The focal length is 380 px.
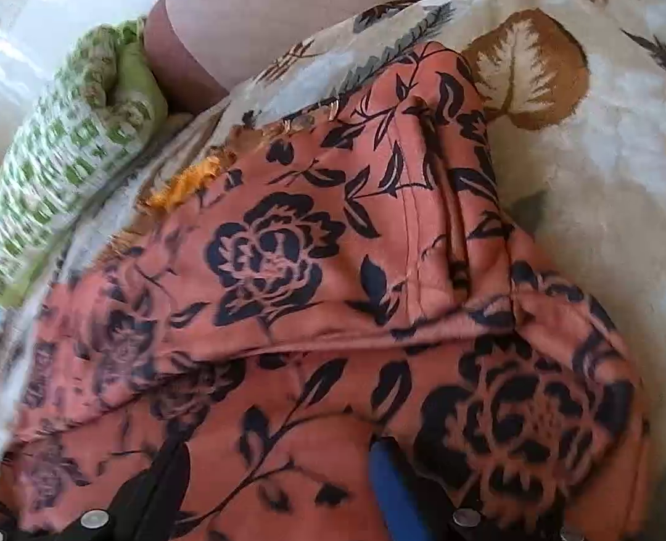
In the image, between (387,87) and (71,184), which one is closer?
(387,87)

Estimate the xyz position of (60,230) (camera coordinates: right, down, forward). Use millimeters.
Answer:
(-426, -85, 490)

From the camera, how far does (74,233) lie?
50.2 cm

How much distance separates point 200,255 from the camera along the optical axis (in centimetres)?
19.9

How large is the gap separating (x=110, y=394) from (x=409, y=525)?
0.674ft

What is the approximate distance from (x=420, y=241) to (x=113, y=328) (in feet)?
0.681

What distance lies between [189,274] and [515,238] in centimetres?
16.4

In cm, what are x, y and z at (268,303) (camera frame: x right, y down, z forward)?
(-2.8, 1.4, 16.5)

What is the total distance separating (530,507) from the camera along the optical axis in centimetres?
8.0

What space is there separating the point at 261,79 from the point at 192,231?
30.1 cm

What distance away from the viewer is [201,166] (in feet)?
1.033

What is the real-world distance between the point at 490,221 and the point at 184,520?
0.565 feet

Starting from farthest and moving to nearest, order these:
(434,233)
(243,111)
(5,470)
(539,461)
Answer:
1. (243,111)
2. (5,470)
3. (434,233)
4. (539,461)

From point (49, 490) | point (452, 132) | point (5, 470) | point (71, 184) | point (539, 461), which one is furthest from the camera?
point (71, 184)

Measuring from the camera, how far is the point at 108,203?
466mm

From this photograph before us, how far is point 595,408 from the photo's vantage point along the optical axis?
0.085m

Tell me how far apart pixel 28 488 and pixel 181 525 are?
21.3 cm

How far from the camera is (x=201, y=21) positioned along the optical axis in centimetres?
43.6

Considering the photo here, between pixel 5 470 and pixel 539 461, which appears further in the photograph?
pixel 5 470

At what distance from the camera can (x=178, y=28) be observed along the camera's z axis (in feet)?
1.462

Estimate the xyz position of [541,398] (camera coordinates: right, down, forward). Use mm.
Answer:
(65, 35, 98)

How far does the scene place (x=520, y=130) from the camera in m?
0.178
